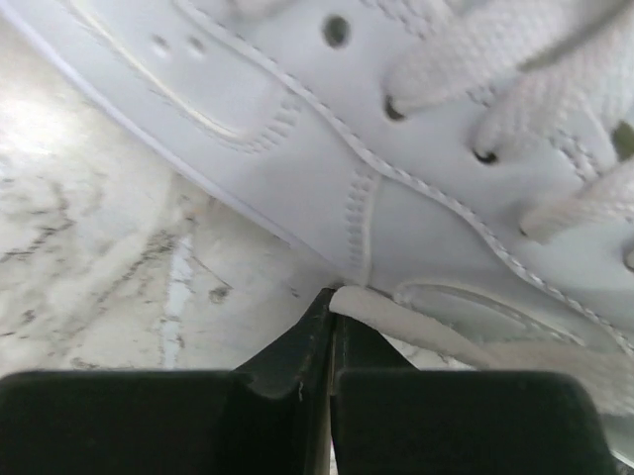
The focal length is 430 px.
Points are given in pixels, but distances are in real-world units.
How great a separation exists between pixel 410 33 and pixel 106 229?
0.342 ft

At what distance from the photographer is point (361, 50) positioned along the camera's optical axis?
7.0cm

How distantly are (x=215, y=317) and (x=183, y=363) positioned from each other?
2.1cm

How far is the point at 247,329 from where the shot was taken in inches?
5.96

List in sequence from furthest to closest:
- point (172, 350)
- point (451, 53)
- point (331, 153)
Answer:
point (172, 350)
point (331, 153)
point (451, 53)

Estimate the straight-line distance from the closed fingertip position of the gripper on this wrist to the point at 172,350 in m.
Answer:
0.059

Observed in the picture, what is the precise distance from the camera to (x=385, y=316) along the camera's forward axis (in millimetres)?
106

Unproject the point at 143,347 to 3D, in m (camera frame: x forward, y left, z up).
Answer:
(0.147, 0.057, -0.037)

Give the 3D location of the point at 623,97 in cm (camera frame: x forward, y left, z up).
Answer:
(5.9, -4.5, 2.1)

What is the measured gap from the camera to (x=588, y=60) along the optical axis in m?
0.058

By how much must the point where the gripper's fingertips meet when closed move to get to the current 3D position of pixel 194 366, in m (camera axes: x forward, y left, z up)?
(0.004, 0.050, -0.025)

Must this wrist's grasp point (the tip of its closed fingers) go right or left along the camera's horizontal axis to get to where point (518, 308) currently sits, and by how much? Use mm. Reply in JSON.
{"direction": "right", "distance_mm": 37}

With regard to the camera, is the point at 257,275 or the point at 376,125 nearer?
the point at 376,125

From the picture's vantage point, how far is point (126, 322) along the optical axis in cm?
14.3

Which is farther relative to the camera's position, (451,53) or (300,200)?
(300,200)

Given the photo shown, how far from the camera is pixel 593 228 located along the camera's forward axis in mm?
69

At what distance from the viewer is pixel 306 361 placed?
8.4cm

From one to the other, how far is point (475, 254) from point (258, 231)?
74 millimetres

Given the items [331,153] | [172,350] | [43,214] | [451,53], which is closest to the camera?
[451,53]

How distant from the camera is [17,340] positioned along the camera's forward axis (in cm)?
13.9

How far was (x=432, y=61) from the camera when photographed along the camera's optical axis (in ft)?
0.216

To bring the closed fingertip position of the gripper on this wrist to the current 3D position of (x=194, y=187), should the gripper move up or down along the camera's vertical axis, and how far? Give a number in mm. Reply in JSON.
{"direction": "up", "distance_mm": 35}

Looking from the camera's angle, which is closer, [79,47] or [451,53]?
[451,53]

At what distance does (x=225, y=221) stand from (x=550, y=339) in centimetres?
9.6

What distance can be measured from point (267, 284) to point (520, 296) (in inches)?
3.30

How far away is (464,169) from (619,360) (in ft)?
0.155

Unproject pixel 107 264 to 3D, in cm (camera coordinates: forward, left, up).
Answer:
(13.5, 6.3, -0.8)
